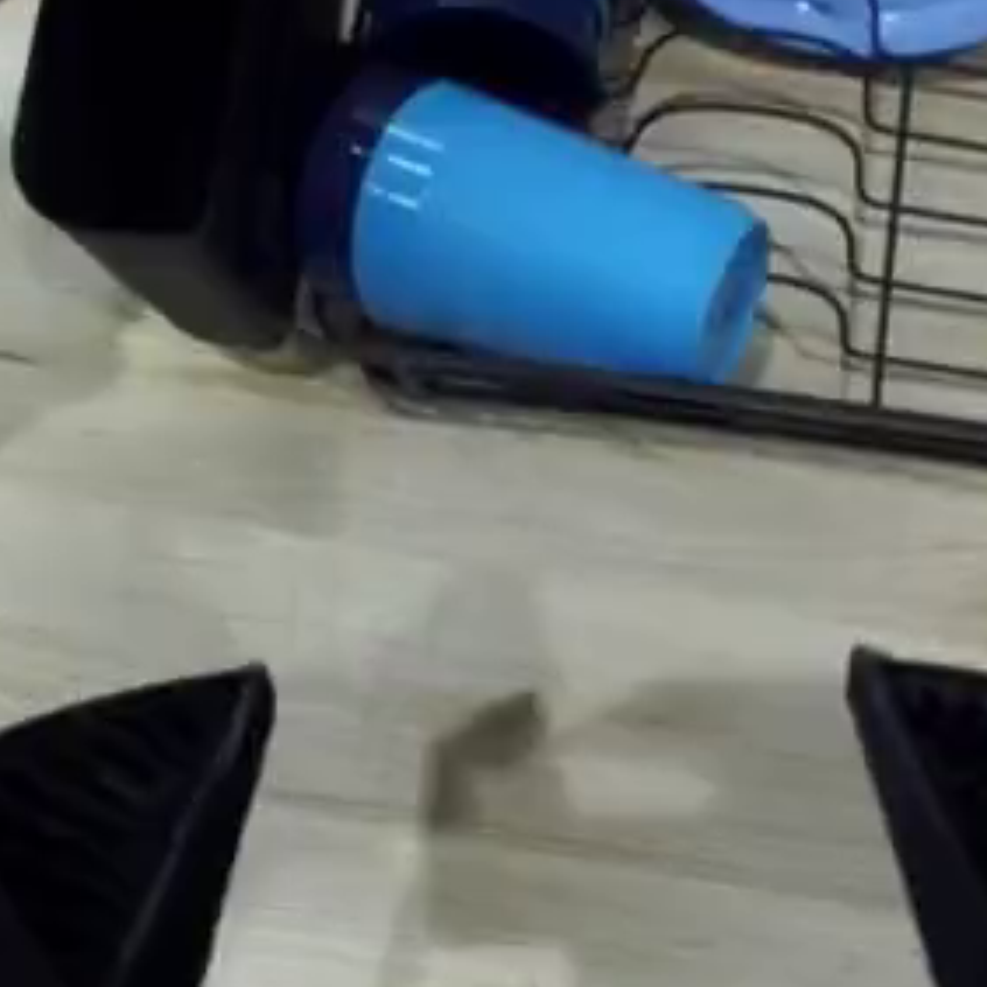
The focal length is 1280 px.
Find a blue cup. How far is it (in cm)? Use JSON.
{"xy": [523, 246], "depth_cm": 34.8}
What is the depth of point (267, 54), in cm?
34.2
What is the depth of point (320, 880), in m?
0.422
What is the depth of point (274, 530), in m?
0.439
